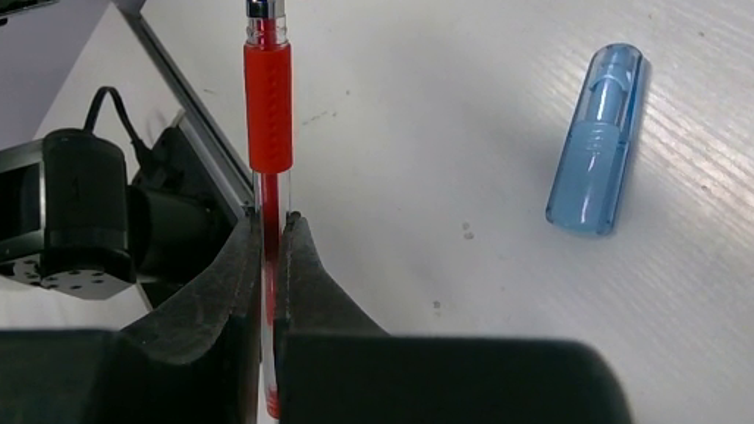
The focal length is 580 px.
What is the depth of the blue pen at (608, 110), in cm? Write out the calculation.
True span ≈ 8.3 cm
Opposite edges: (576, 230), (626, 45)
Span in the image = √((626 - 576)² + (230 - 45)²) = 192 px
Depth = focal length × true span / span in the image = 580 × 8.3 / 192 = 25.1 cm
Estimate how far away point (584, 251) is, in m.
0.249
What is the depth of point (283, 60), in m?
0.125
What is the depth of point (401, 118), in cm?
32.7
